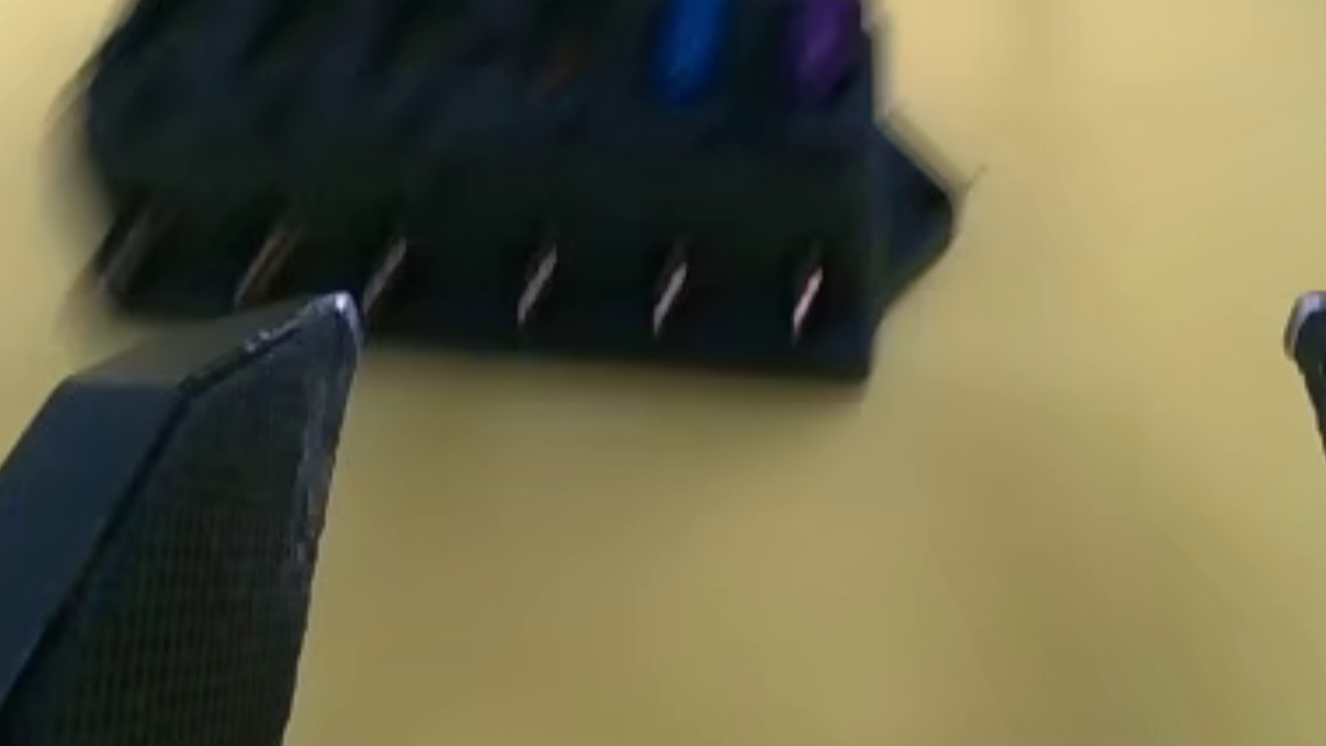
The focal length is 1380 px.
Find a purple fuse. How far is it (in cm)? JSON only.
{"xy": [816, 33], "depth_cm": 15.1}
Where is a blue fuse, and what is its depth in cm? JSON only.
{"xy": [687, 33], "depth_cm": 15.3}
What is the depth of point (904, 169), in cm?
16.9
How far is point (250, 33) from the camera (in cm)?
15.8
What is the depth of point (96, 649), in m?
0.062
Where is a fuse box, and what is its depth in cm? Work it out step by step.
Position in the image: (502, 169)
Opposite edges: (74, 116), (953, 184)
Apparent size = √((953 − 74)² + (184 − 116)²) = 882 px
Actual size ≈ 10.2 cm
Depth = focal length × actual size ÷ apparent size = 1380 × 10.2 ÷ 882 = 16.0 cm
